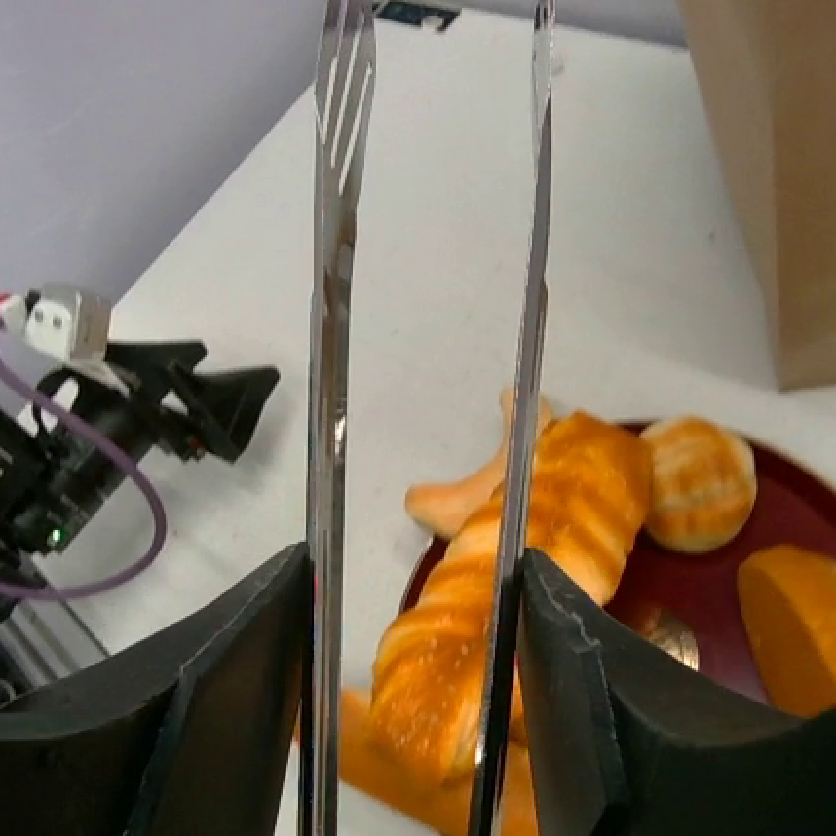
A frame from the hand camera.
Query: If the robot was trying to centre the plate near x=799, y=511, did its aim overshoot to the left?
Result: Yes.
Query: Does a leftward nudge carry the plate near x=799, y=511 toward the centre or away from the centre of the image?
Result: Toward the centre.
